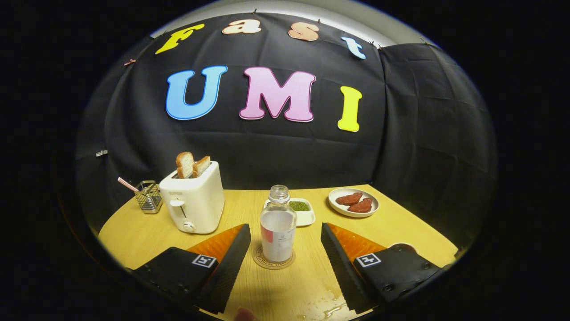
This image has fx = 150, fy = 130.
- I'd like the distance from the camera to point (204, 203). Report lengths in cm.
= 26.9
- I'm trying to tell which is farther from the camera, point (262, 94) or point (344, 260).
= point (262, 94)
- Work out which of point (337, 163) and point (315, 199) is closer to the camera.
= point (315, 199)
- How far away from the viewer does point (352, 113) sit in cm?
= 70.9
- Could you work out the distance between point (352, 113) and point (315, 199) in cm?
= 57.5
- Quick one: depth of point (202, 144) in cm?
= 53.8
